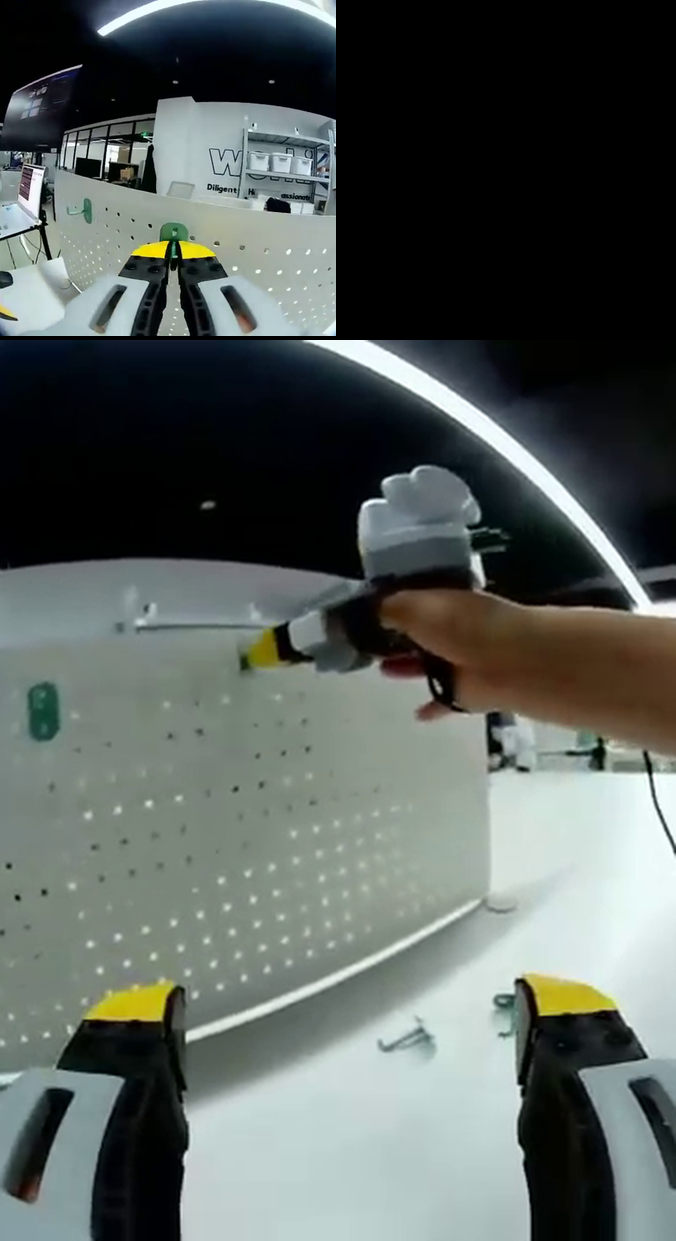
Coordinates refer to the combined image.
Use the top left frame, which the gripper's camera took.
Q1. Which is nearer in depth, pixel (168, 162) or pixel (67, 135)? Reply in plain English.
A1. In this photo, of pixel (168, 162) and pixel (67, 135), the one closer to the camera is pixel (168, 162).

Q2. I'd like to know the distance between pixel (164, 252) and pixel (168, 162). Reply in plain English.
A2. Measured in 3D, the distance from pixel (164, 252) to pixel (168, 162) is 2.70 m.

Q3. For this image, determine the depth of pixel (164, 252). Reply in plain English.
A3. The depth of pixel (164, 252) is 0.08 m.

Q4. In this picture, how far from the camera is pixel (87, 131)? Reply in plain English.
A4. The scene depth at pixel (87, 131) is 4.61 m.

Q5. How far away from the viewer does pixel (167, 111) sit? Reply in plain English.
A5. Relative to the camera, pixel (167, 111) sits at a depth of 2.89 m.

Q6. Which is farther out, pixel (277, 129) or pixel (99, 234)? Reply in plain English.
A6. Of pixel (277, 129) and pixel (99, 234), the camera is farther from pixel (277, 129).

